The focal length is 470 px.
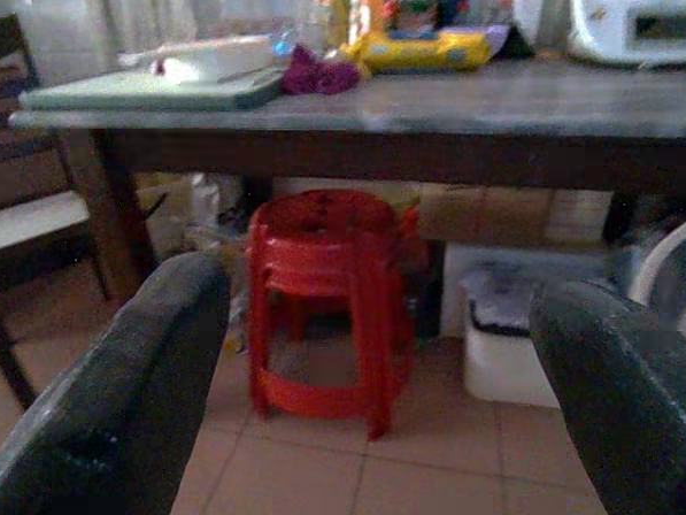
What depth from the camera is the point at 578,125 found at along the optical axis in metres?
0.535

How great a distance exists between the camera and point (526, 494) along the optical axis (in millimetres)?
903

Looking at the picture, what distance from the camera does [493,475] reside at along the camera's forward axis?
0.939m

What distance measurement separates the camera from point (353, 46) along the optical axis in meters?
0.872

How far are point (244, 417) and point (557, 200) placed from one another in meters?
0.884

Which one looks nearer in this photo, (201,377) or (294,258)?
(201,377)

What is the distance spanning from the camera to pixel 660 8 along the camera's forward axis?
81.3 cm

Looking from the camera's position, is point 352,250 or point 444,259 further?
point 444,259

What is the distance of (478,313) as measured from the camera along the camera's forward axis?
97.0cm

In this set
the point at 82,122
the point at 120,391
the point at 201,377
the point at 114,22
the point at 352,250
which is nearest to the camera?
the point at 120,391

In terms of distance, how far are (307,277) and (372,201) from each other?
0.770 ft

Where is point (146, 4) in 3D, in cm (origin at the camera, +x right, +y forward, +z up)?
(-50.5, 121.2, 65.2)

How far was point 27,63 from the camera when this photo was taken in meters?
1.195

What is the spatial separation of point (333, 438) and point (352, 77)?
738 millimetres

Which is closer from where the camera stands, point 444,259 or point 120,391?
point 120,391

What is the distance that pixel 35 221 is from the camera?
42.48 inches

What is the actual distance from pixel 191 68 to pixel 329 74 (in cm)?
20.7

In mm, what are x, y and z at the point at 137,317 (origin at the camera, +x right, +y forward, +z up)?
(-32, 73, -9)

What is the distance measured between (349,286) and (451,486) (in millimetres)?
449

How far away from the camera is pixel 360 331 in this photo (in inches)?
35.52

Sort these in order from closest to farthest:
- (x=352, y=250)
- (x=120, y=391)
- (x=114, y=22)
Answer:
(x=120, y=391)
(x=352, y=250)
(x=114, y=22)

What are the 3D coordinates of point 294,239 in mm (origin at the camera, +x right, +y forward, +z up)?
(-88, 861, 33)

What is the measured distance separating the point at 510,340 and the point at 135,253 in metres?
0.751
